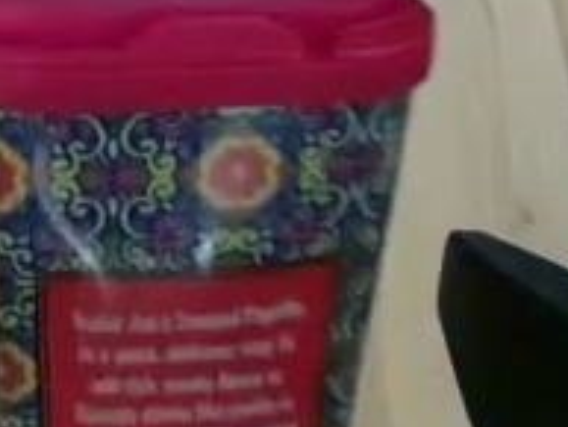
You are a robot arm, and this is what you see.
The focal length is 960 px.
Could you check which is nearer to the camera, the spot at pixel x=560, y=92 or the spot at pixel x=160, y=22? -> the spot at pixel x=160, y=22
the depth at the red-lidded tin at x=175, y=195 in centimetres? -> about 8.6 centimetres
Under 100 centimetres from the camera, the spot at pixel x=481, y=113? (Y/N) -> Y
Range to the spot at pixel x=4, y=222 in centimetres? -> about 8.4 centimetres
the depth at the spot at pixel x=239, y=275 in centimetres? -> about 9.3 centimetres
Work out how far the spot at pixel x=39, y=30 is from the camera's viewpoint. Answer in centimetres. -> about 7.8 centimetres
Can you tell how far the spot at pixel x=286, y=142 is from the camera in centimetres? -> about 8.7 centimetres
